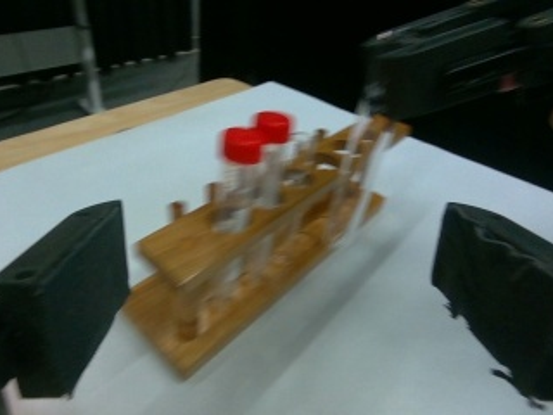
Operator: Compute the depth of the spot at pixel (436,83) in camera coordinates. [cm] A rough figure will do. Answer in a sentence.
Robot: The distance from the camera to the spot at pixel (436,83) is 14 centimetres.
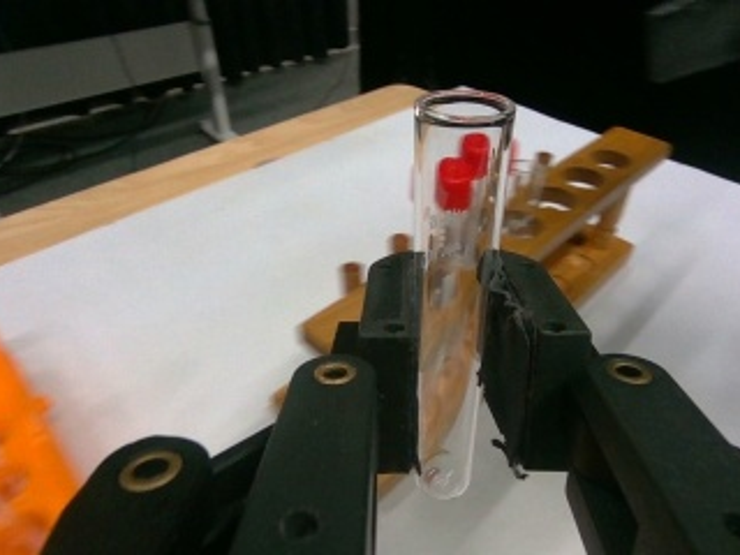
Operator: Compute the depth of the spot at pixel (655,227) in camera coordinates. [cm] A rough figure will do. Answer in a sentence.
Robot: The distance from the camera to the spot at pixel (655,227) is 36 centimetres.
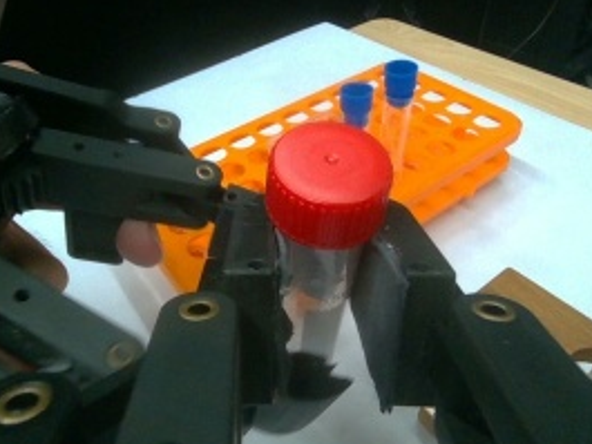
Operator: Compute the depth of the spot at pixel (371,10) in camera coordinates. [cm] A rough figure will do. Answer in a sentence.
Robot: The distance from the camera to the spot at pixel (371,10) is 155 centimetres.
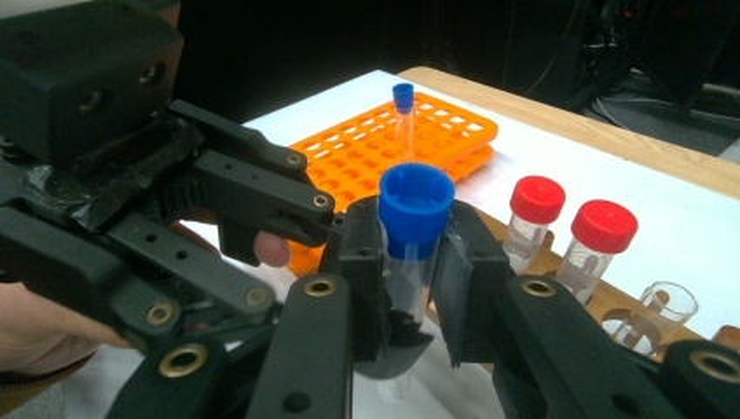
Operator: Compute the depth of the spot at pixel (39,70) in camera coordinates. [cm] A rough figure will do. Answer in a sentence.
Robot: The distance from the camera to the spot at pixel (39,70) is 9 centimetres.
